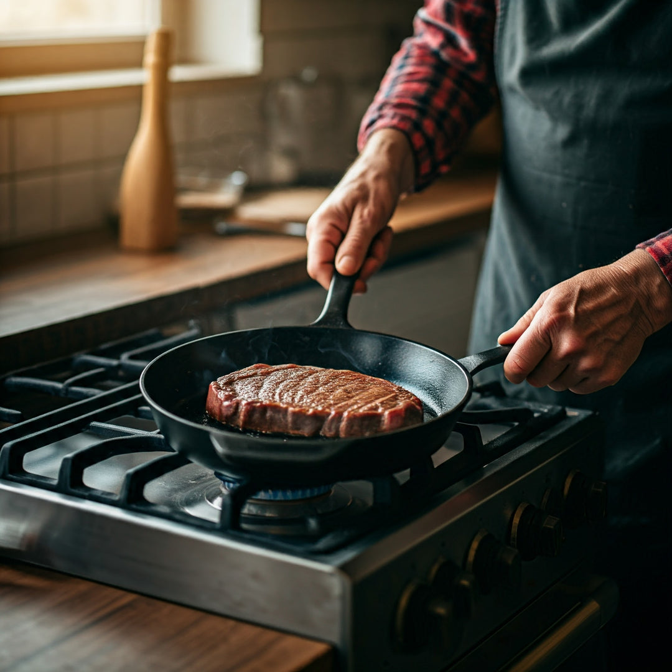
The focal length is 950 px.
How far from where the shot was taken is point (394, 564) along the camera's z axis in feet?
2.52

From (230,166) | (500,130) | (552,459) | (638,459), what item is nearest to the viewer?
(552,459)

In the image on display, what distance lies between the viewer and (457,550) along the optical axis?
2.82ft

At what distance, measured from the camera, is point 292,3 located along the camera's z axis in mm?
2652

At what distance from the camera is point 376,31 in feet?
9.95

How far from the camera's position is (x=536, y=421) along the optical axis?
109cm

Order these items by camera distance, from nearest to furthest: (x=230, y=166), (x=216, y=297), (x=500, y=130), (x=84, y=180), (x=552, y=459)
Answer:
(x=552, y=459)
(x=216, y=297)
(x=84, y=180)
(x=230, y=166)
(x=500, y=130)

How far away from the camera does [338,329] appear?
3.73ft

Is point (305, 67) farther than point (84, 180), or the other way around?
point (305, 67)

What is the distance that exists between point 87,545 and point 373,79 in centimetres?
244

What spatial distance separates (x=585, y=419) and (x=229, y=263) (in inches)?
35.3

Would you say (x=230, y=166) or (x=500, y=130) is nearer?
(x=230, y=166)

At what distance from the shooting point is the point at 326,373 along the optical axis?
1043mm

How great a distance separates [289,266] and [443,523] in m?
1.07

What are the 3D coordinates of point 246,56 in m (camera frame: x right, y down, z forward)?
(-0.25, -0.76, 2.59)

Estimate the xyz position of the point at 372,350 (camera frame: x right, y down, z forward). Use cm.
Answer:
(4, 2, 116)

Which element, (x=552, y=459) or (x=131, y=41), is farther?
(x=131, y=41)

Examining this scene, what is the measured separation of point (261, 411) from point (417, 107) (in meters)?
0.75

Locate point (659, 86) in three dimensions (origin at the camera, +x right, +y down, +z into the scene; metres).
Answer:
(0.44, -0.34, 1.30)

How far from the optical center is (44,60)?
2.23 meters

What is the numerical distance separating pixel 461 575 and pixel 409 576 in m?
0.07

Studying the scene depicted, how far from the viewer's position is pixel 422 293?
2.28m

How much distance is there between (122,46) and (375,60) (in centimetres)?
94
